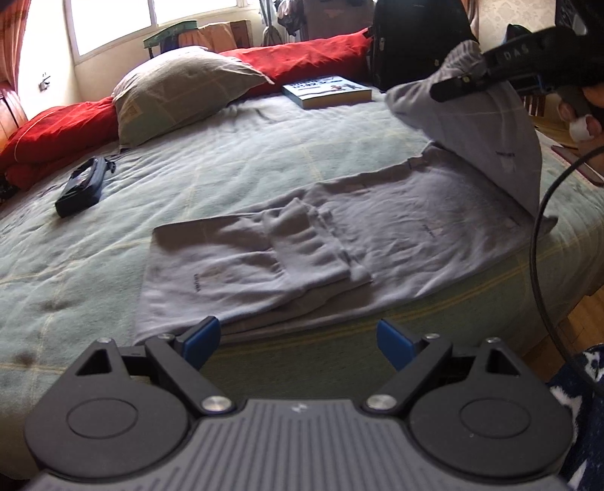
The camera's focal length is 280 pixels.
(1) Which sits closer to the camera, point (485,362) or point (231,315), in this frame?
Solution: Point (485,362), by the look of it.
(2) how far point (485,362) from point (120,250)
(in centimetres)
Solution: Around 31.6 cm, point to point.
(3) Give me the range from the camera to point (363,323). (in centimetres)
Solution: About 18.6 cm.
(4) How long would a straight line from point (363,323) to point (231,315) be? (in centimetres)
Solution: approx 8.9 cm
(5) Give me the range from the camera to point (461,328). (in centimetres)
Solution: About 18.8 cm.
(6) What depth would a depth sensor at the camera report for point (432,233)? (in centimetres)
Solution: Somewhere near 23.4 cm.
